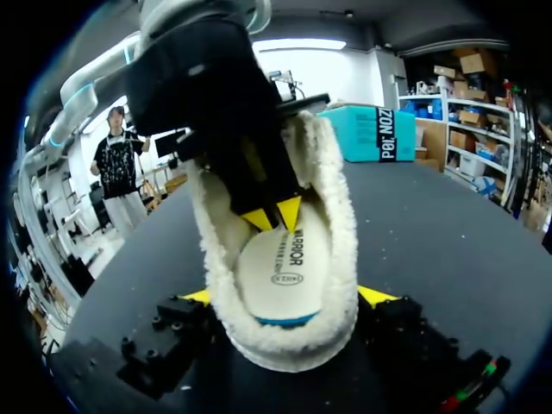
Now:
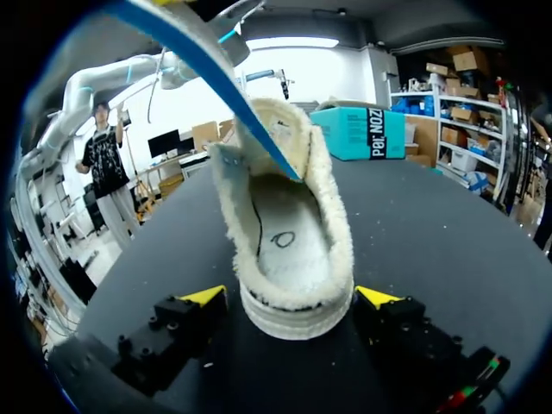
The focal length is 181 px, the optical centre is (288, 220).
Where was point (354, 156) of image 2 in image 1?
[362, 158]
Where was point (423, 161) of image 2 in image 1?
[431, 165]
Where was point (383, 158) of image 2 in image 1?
[393, 160]
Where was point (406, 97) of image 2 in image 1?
[414, 101]
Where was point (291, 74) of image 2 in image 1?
[298, 76]
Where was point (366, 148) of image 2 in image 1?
[376, 150]
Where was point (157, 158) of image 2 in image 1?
[164, 158]
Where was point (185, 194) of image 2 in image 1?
[185, 195]
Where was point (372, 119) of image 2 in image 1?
[381, 119]
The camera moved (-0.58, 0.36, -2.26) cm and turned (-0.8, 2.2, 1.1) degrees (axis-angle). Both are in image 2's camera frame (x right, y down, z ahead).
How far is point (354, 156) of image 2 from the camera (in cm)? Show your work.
Match in image 1: (362, 158)
Lens distortion: too large to triangulate
Depth by eye ≈ 44.4 cm
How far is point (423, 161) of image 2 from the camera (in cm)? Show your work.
Match in image 1: (431, 165)
Lens distortion: too large to triangulate
Depth by eye ≈ 145.7 cm
